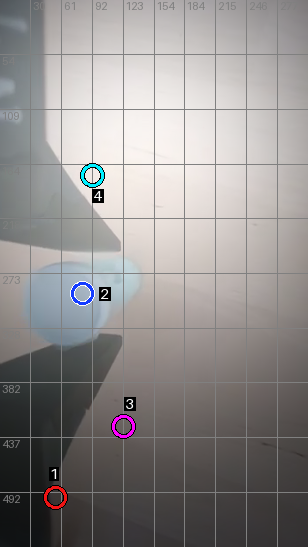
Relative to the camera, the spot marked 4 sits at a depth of 14 cm.
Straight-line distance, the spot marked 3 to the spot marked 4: 13 cm.
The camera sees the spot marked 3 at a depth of 15 cm.
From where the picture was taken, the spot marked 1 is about 17 cm away.
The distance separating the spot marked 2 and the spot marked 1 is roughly 16 cm.
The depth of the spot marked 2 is 8 cm.
